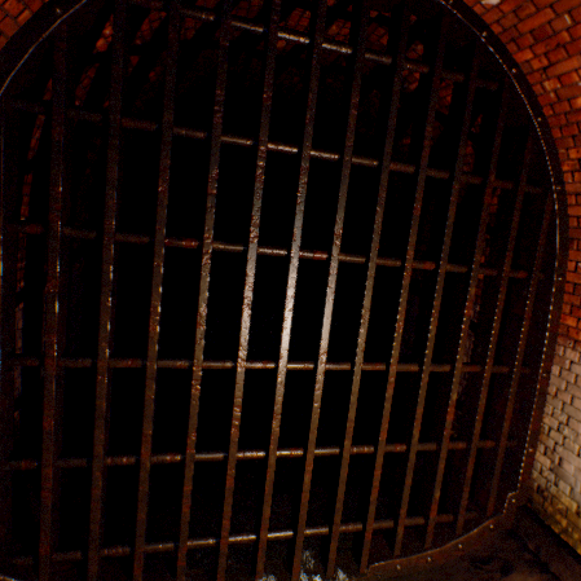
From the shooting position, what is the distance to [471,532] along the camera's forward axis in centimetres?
373

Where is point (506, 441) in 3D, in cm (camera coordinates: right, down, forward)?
(202, 140, 377)

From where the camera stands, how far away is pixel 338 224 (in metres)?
2.95

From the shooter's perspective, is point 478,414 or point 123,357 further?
point 478,414

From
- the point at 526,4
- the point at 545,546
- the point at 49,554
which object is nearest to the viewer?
the point at 526,4

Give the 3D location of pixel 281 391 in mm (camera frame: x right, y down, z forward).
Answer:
(-54, 745, 3126)

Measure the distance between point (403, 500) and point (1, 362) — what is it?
10.4 ft

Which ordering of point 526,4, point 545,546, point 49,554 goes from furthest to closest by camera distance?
point 545,546
point 49,554
point 526,4

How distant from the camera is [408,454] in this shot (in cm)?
350

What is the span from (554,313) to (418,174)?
177 centimetres

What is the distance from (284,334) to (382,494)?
8.97 ft

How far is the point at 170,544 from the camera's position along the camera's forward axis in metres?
3.28

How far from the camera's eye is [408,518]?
3720 mm

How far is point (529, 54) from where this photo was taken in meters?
2.78

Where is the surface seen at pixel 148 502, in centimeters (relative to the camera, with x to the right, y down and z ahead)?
(-102, 154, 317)

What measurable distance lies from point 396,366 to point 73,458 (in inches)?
95.1

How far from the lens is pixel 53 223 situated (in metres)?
2.60

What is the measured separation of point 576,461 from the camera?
3.29 m

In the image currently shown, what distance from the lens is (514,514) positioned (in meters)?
3.80

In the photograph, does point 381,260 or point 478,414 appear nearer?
point 381,260

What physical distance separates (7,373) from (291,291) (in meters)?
1.90

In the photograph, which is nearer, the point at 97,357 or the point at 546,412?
the point at 97,357

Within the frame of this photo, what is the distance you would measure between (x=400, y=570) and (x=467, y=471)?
3.33 ft
